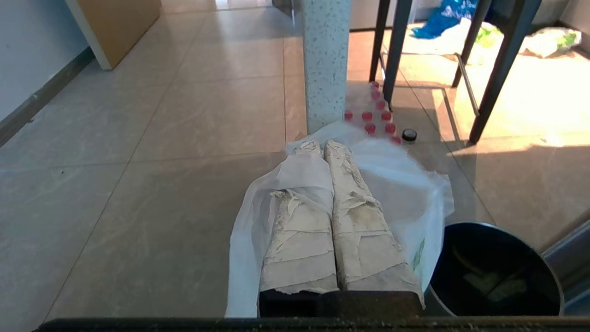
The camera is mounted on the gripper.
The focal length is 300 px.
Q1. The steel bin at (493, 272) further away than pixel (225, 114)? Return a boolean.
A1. False

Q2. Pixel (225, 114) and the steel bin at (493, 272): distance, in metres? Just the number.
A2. 1.148

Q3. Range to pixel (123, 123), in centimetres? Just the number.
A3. 134.8

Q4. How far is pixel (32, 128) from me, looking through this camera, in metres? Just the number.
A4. 1.353

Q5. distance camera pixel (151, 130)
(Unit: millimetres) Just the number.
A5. 1302

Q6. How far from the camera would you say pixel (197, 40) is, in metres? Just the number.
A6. 2.025

